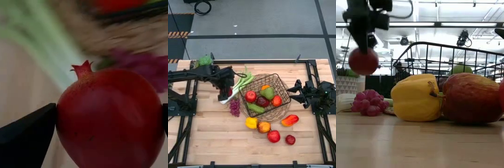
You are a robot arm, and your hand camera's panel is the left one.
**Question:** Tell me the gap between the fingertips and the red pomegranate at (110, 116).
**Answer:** 1.1 in

